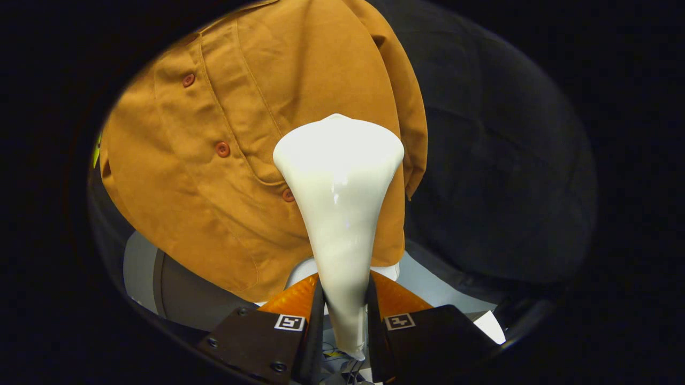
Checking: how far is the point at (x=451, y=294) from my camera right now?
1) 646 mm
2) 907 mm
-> 1) 646 mm
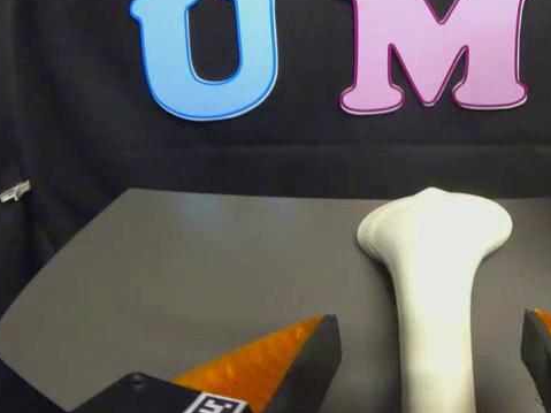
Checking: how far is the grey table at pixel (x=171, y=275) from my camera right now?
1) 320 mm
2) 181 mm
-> 1) 320 mm
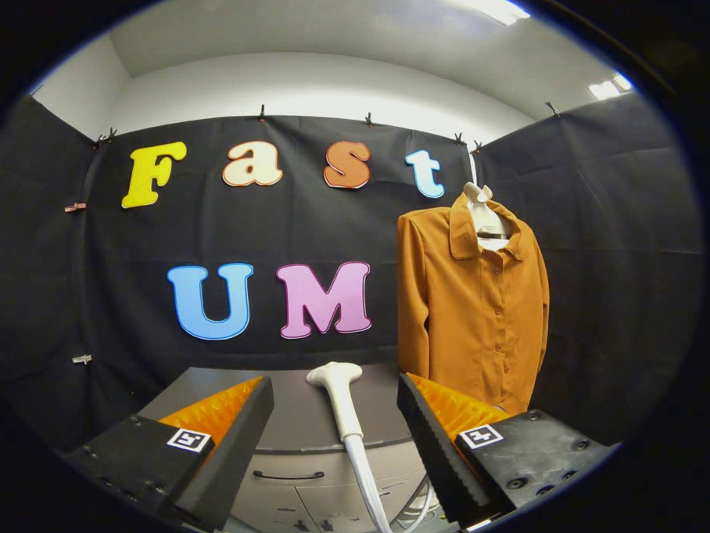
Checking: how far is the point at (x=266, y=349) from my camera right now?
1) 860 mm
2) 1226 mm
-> 1) 860 mm
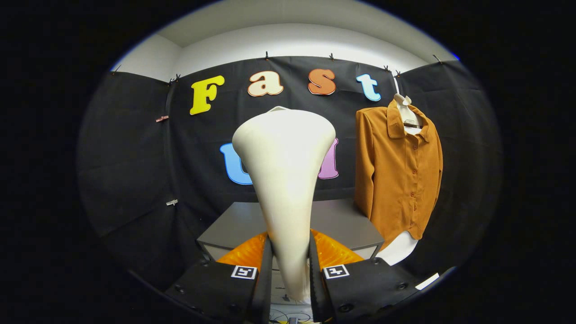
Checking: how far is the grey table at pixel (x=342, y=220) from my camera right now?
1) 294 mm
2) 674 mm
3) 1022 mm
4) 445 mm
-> 4) 445 mm
